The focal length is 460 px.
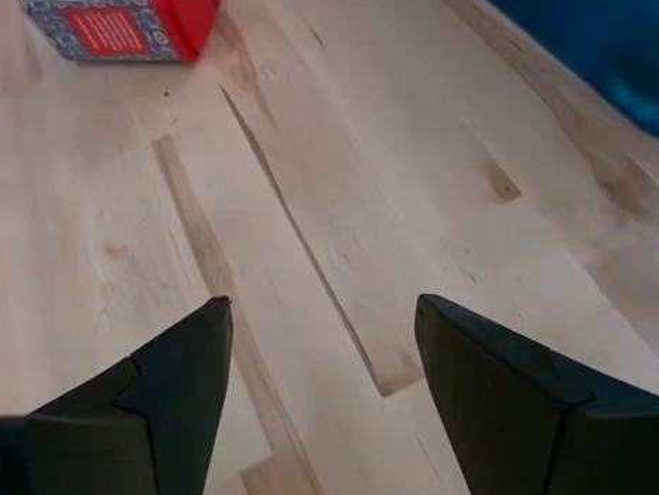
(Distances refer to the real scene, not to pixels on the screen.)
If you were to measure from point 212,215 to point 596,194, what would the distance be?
0.514 feet

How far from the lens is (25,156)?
8.93 inches

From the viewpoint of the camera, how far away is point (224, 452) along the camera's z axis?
163 mm

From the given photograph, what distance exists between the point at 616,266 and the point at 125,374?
174 millimetres

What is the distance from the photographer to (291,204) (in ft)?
0.653

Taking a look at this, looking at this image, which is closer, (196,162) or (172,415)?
(172,415)

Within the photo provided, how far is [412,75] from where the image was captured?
21.9cm

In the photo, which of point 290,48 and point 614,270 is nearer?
point 614,270

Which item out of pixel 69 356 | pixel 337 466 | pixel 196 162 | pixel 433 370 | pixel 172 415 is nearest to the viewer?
pixel 172 415

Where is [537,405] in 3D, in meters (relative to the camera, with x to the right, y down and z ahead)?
(0.029, 0.022, 0.067)

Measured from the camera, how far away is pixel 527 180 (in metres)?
0.192

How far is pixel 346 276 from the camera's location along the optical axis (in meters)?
0.184

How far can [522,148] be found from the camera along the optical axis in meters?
0.198

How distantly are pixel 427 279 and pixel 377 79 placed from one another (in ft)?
0.335

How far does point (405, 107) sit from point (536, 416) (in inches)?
6.70

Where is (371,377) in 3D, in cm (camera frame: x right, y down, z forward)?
(1.5, 4.7, 16.8)

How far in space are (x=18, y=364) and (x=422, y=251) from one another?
17.5 cm

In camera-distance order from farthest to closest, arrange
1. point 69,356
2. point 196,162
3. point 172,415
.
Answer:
point 196,162
point 69,356
point 172,415

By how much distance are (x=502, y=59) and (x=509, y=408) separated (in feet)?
0.621

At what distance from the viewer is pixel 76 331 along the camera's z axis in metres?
0.186

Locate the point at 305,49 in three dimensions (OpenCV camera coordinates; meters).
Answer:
(-0.013, -0.101, 0.233)

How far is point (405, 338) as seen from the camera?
0.172 metres

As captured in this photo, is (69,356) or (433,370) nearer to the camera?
(433,370)
